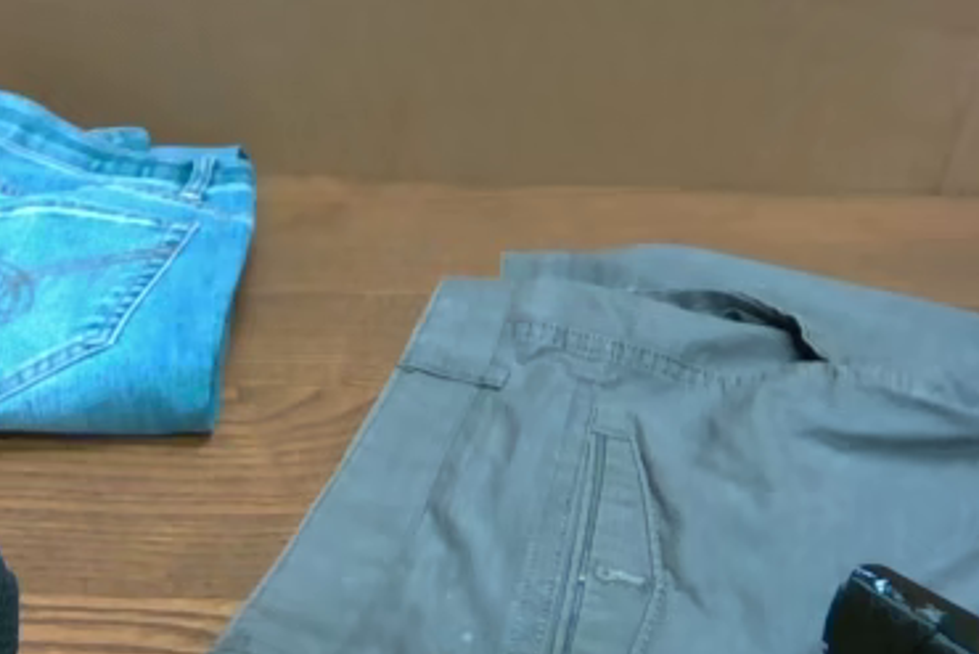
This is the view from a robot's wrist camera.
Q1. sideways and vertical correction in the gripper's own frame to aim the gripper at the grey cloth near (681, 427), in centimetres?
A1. Right 11.2 cm; down 14.9 cm.

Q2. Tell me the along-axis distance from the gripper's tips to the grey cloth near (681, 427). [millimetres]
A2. 247 mm.

